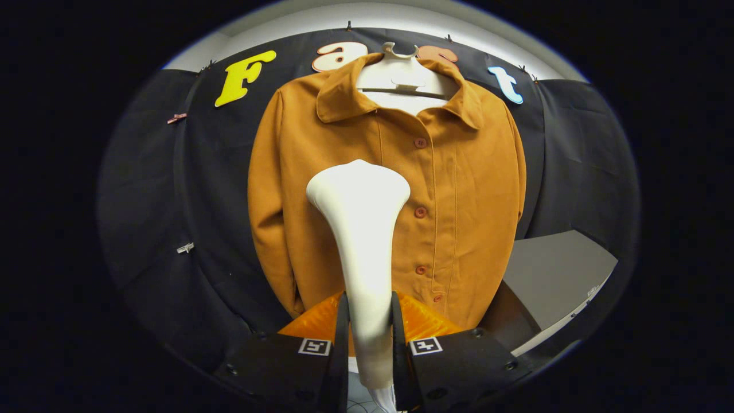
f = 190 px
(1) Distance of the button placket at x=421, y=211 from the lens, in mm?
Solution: approx. 238 mm
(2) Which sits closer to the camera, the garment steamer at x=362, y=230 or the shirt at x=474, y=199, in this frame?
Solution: the garment steamer
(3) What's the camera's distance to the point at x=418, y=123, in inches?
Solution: approx. 7.6 in
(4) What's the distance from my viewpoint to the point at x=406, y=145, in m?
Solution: approx. 0.214 m
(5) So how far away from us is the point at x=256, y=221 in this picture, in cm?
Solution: approx. 21.5 cm
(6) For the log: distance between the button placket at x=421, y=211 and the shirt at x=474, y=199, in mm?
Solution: approx. 85 mm
